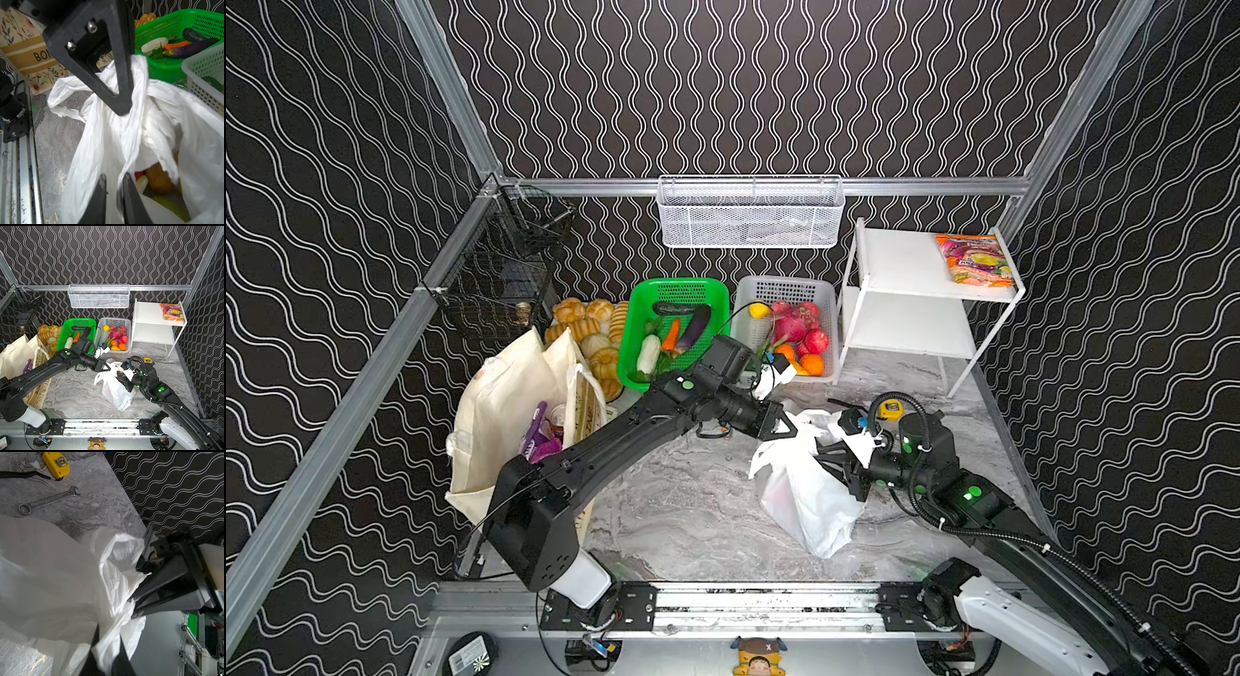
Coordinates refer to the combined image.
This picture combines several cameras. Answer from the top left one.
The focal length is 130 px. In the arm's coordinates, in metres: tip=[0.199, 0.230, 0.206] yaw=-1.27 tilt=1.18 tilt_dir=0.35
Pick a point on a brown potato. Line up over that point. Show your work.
Brown potato: pixel (156, 178)
Spot straight below the gripper: (124, 206)
Gap right in the image: about 0.062 m
Gap up in the image: about 0.033 m
Image right, in the arm's axes = (cos(yaw), sin(yaw)) = (cos(-1.27), sin(-1.27)) = (0.296, -0.955)
Image up, in the arm's axes = (-sin(yaw), cos(yaw)) = (0.955, 0.296)
Move = gap right * image right + gap up * image up = 0.062 * (0.296, -0.955) + 0.033 * (0.955, 0.296) = (0.050, -0.049) m
Goal = tip + move = (0.199, 0.230) + (0.050, -0.049) = (0.249, 0.181) m
Length of the move = sqrt(0.050^2 + (-0.049)^2) = 0.070 m
Lined up to begin with (within 0.02 m)? 0.070 >= 0.02, so no
